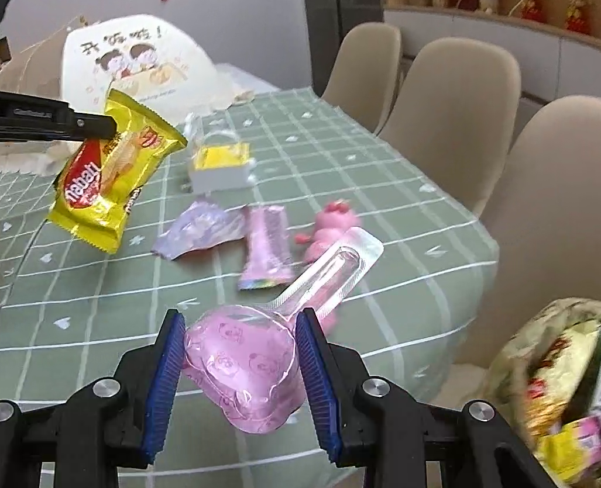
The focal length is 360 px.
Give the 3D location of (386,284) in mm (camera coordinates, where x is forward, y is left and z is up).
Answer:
(258, -63, -29)

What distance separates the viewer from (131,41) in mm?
558

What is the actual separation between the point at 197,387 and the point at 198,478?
5.7 cm

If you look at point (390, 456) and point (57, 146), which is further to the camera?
point (57, 146)

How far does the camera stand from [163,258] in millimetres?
289

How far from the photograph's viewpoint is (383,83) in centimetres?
121.8

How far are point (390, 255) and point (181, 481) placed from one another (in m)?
0.218

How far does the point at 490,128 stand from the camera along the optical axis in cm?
76.5

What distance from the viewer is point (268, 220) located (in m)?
0.309

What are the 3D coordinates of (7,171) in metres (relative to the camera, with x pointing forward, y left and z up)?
(0.495, 0.531, 0.132)

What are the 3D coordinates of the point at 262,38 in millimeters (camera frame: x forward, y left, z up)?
(1920, 189, 1232)

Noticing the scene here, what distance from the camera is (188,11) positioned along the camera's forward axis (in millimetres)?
1681

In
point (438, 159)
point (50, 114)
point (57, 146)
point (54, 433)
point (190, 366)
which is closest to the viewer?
point (54, 433)

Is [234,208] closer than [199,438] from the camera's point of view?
No

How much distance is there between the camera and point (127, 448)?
59mm

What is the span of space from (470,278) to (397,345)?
9.4cm

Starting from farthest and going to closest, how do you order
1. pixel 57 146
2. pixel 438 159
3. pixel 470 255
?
pixel 438 159, pixel 57 146, pixel 470 255

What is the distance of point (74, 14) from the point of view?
142.9 cm

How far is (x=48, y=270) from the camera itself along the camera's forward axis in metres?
0.275

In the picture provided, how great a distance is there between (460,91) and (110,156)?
2.898 ft

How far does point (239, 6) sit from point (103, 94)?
168.1cm

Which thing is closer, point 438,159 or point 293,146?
point 293,146

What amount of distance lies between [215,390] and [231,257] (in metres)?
0.182
